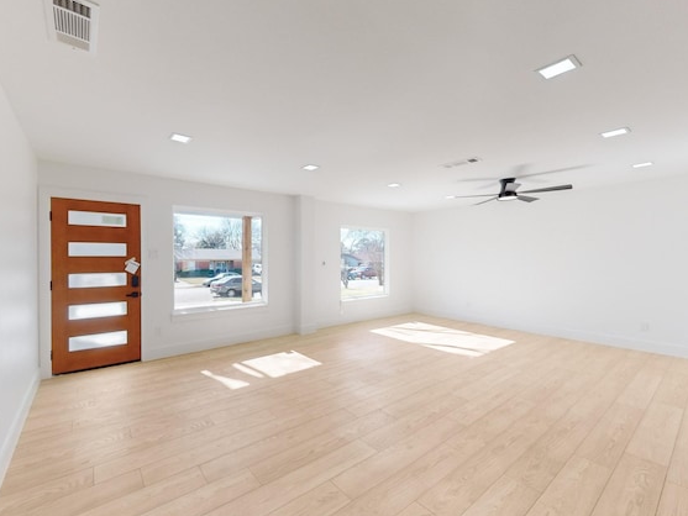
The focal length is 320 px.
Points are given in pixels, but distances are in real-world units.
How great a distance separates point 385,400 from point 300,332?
2876 millimetres

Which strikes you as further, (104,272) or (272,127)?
(104,272)

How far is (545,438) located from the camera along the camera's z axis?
261 cm

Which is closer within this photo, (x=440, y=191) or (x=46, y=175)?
(x=46, y=175)

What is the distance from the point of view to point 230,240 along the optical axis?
5.39m

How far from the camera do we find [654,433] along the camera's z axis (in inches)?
108

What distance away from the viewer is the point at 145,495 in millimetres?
1871

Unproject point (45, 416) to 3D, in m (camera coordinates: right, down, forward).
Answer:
(-2.70, 1.43, 2.74)

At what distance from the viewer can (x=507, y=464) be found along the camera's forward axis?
7.47 ft

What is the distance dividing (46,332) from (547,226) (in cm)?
771

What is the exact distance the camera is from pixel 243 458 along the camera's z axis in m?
2.25

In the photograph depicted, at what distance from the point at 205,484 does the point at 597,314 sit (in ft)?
20.1

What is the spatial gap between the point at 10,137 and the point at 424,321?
6856 millimetres

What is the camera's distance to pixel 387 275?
7.73 meters

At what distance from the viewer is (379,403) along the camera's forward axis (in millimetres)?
3166

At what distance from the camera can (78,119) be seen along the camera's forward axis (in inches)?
101

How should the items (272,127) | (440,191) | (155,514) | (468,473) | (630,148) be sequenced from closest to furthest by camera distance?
(155,514) → (468,473) → (272,127) → (630,148) → (440,191)

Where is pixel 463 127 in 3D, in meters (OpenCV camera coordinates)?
(1.05, -1.16, 2.88)

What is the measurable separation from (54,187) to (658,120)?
6.20m

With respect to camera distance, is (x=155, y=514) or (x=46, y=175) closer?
(x=155, y=514)

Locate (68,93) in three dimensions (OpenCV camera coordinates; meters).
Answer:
(-1.95, -1.17, 2.15)

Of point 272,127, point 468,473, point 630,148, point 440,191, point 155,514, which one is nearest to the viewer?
point 155,514

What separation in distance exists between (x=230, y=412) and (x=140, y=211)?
121 inches
